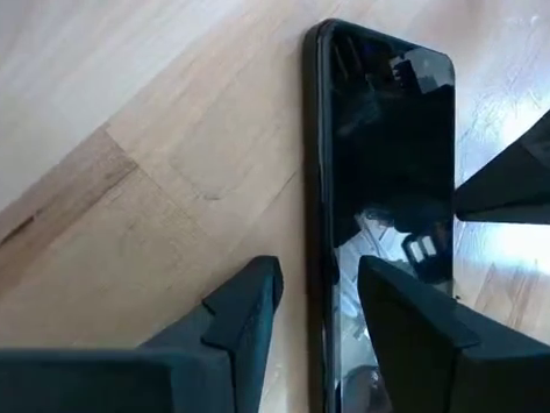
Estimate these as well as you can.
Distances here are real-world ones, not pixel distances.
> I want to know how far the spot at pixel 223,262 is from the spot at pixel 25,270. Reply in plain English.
It comes to 4.0 cm.
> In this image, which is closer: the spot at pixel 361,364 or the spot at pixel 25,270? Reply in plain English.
The nearer one is the spot at pixel 25,270.
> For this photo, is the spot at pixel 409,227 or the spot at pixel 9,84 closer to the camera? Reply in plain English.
The spot at pixel 9,84 is closer to the camera.
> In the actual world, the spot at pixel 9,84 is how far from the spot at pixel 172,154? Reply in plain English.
Straight line: 3.0 cm.
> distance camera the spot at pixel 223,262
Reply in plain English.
9.1 cm or so.
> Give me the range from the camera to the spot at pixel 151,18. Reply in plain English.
Estimated at 7.8 cm.
